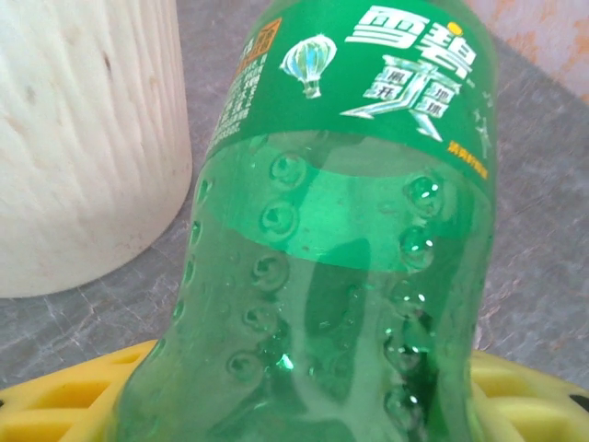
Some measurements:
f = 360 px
Would the surface at 507,178 be more than 80 cm from the camera in this shot?
=> no
What distance separates the surface at 66,186 from the camera (centimeters)?
=> 17.7
What depth would a depth sensor at the camera report for the surface at 62,98 (centimeters)?
=> 14.6
distance camera the surface at 117,328
In centimeters, please.
=> 24.1
Which one's further back, the surface at 530,292 or the surface at 201,31?
=> surface at 201,31
If I'm looking through this camera, how far away is the surface at 480,334 (centimeters)?
=> 25.8
Judging from the image, how far is the surface at 480,334 from the surface at 201,31 (centimeters)?
=> 44.5
